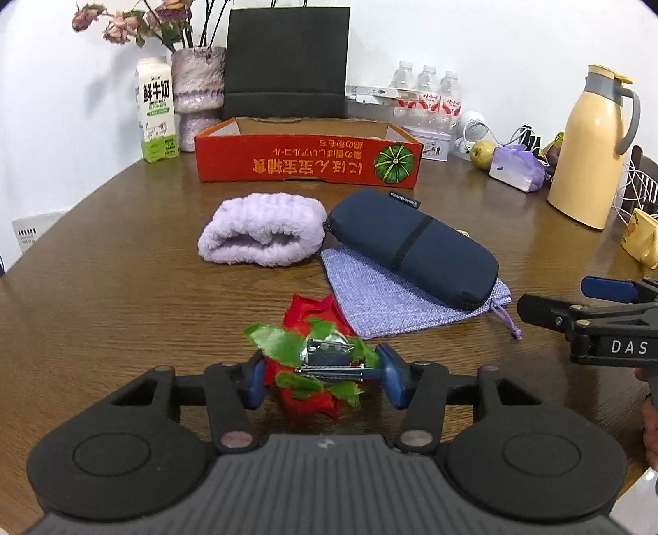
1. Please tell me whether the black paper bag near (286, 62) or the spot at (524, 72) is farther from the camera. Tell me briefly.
Farther: the spot at (524, 72)
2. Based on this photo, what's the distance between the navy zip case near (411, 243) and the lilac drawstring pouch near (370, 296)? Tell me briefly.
Somewhere around 4.9 centimetres.
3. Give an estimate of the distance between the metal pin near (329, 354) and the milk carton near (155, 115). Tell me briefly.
approx 62.2 centimetres
